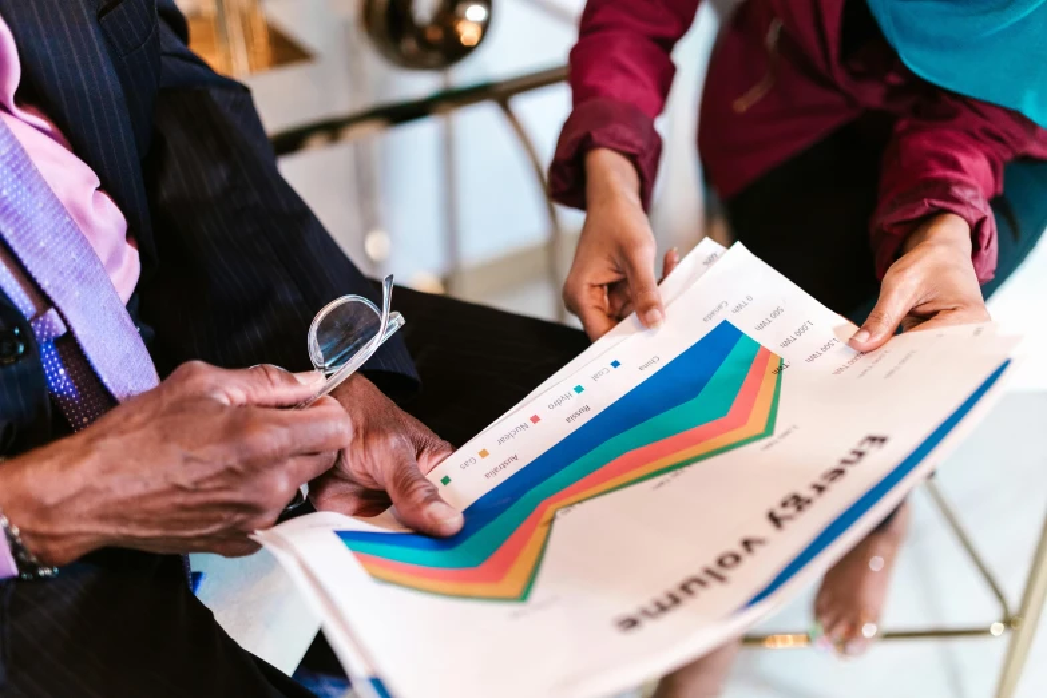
Seen from the camera, the eyeglasses located at (346, 344) lies at a depth of 639 millimeters.
